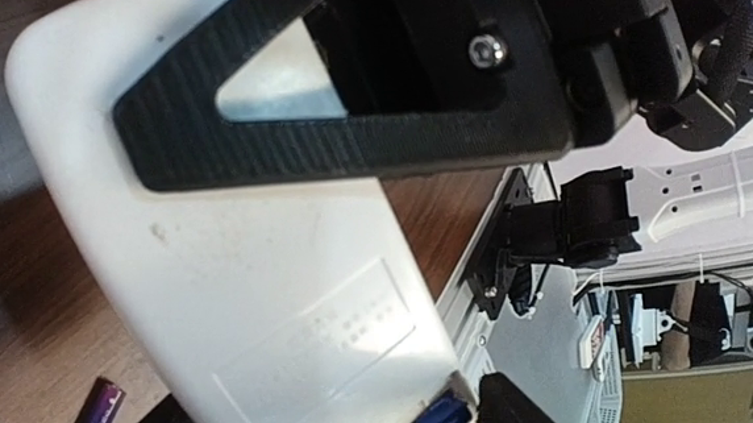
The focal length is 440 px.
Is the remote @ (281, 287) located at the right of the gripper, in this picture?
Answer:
nope
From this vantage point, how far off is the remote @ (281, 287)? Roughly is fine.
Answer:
around 72 millimeters
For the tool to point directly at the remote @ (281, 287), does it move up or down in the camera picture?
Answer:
up
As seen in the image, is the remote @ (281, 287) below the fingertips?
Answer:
nope
